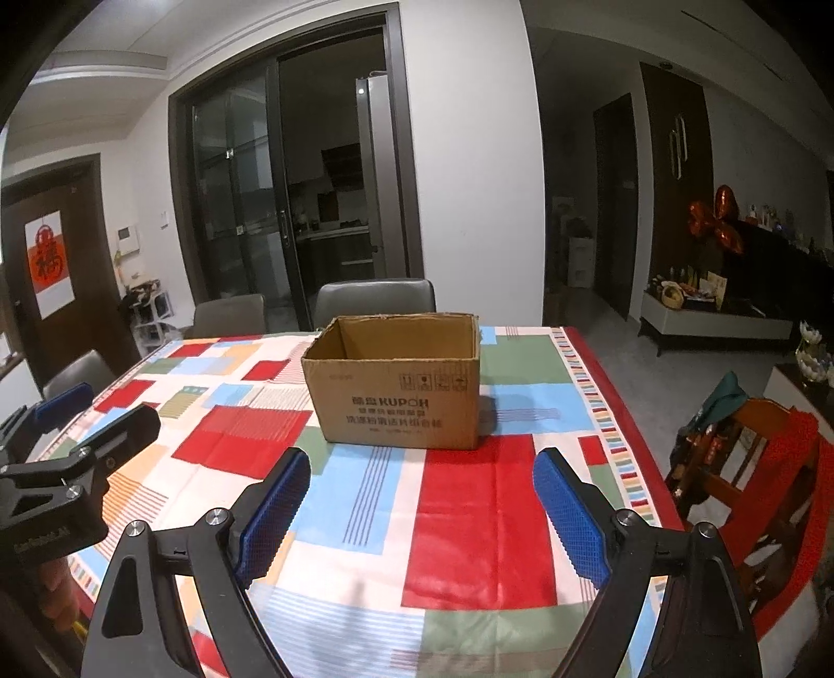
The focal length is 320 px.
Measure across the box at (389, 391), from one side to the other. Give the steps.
True size ≈ 20.6 cm
Edges: (389, 446), (391, 315)
Size in the image = √((391 − 389)² + (446 − 315)²) = 131 px
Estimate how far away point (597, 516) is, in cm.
7.4
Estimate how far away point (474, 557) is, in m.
0.299
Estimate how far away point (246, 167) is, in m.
1.431
